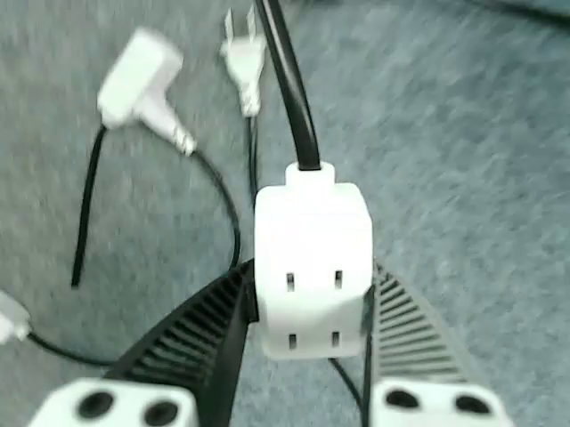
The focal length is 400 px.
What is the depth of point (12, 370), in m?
0.33
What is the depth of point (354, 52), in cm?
21.5
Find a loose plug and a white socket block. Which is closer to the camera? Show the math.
Loose plug: pixel (242, 66), depth ≈ 22.1 cm
White socket block: pixel (312, 236), depth ≈ 10.6 cm
Comparison: 10.6 < 22.1
Answer: white socket block
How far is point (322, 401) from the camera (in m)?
0.27
